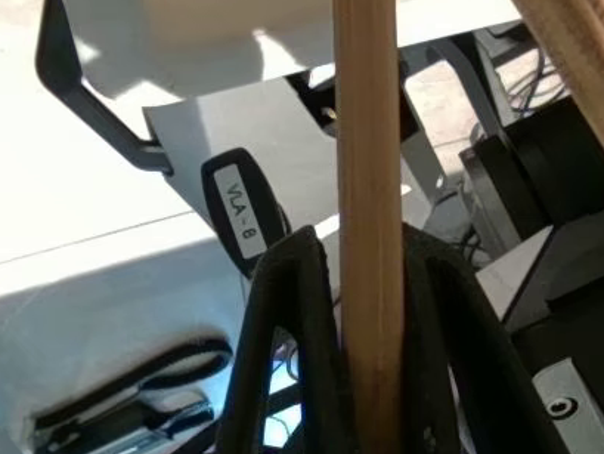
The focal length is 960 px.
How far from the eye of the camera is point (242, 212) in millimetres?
414

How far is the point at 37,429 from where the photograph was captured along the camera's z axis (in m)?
1.67

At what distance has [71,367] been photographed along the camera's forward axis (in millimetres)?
1542

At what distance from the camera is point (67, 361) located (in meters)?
1.52

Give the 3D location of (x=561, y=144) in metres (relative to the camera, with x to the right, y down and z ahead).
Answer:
(0.116, -0.036, 0.441)

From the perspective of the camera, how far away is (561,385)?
0.34 metres

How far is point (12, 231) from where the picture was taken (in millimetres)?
1202

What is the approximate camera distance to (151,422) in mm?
1673

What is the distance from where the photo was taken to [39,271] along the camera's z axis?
129.5 centimetres

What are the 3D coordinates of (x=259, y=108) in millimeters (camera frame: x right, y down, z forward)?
(-34, -86, 726)

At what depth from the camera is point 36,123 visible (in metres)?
1.07
